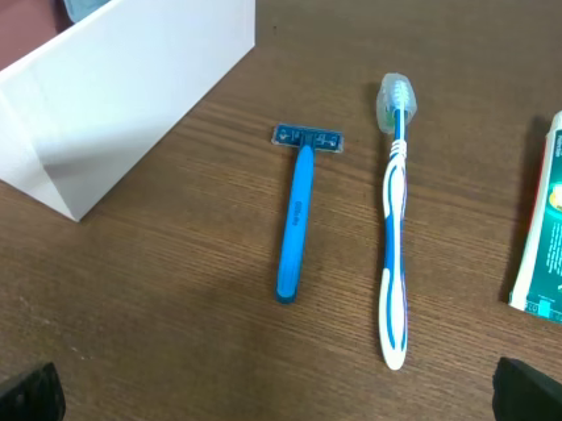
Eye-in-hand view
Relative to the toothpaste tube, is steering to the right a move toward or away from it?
toward
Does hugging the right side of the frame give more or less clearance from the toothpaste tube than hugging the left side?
less
